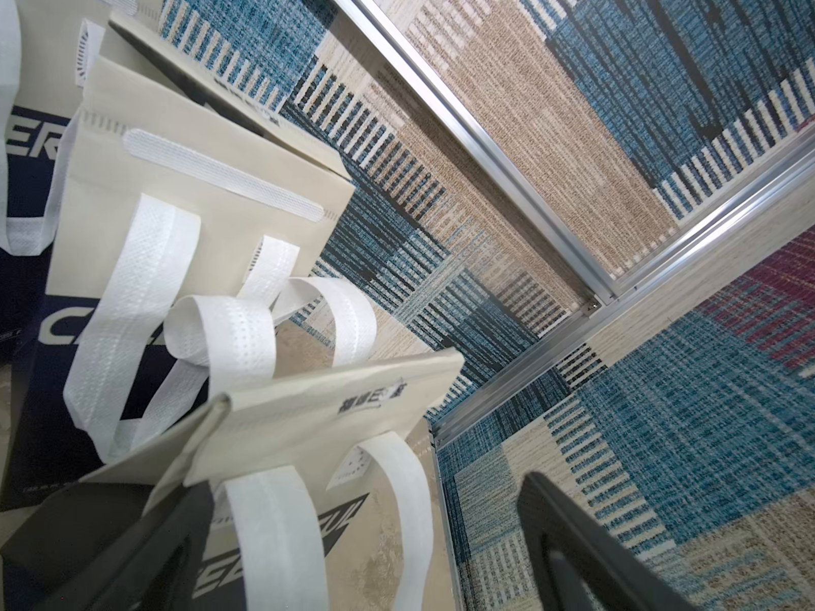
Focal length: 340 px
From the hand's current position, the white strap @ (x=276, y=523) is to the left.
